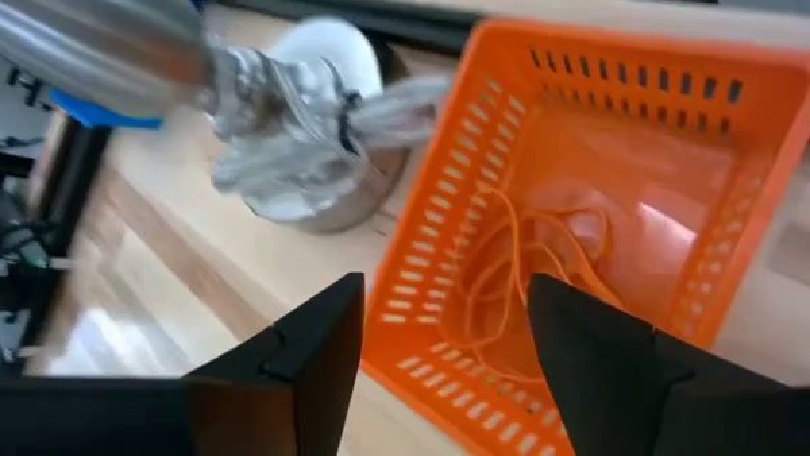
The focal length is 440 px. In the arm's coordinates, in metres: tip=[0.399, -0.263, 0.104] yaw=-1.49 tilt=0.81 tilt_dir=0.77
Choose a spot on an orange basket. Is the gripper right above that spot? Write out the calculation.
Orange basket: at (650, 127)
Spot straight below the gripper: (561, 302)
Offset right in the image ≈ 0.044 m
Offset up in the image ≈ 0.072 m
Image right, in the arm's axes = (cos(yaw), sin(yaw)) = (cos(-1.49), sin(-1.49)) = (0.081, -0.997)
Image up, in the arm's axes = (-sin(yaw), cos(yaw)) = (0.997, 0.081)
Move = offset right * image right + offset up * image up = 0.044 * (0.081, -0.997) + 0.072 * (0.997, 0.081) = (0.075, -0.038) m
Target = tip + move = (0.399, -0.263) + (0.075, -0.038) = (0.474, -0.301) m
Distance to move = sqrt(0.075^2 + (-0.038)^2) = 0.084 m
Lined up (within 0.02 m)? 0.084 >= 0.02, so no
